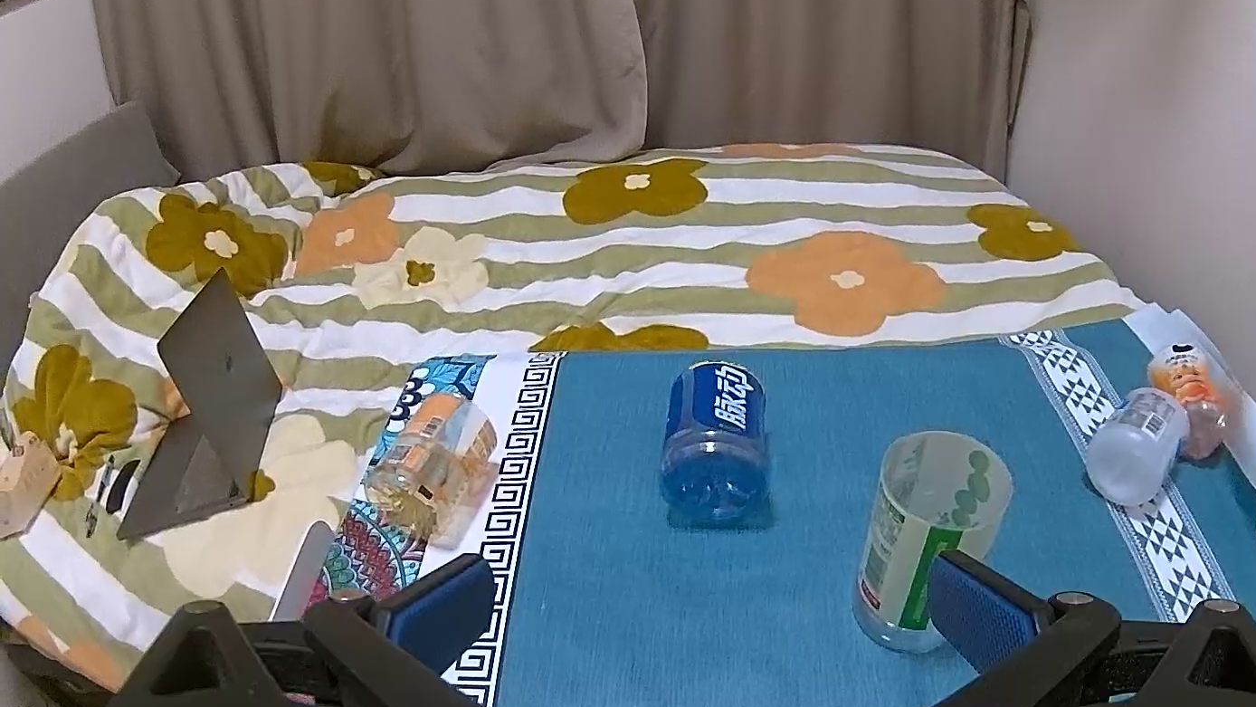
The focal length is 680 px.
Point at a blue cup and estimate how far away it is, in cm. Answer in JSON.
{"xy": [714, 442], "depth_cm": 37.6}
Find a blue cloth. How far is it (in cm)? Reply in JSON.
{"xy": [632, 591], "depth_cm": 37.2}
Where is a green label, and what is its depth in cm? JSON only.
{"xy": [922, 537], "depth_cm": 28.1}
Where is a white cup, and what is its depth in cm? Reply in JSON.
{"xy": [1135, 446], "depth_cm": 37.2}
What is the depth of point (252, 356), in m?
0.77
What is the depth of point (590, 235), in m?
1.09
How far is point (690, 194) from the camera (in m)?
1.16
